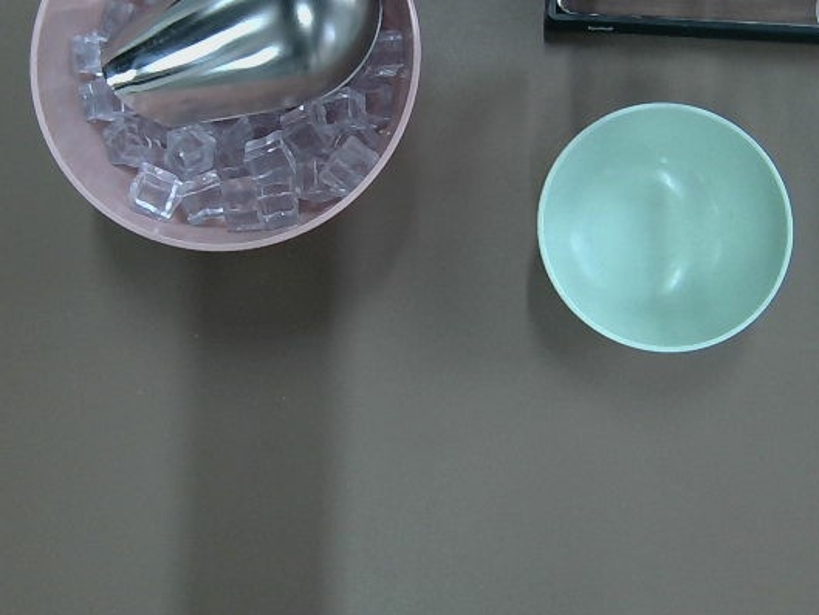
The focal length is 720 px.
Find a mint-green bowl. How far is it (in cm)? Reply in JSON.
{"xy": [668, 217], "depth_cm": 43.4}
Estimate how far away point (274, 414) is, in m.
0.440
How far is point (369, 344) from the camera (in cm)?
44.2
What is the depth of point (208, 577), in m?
0.432
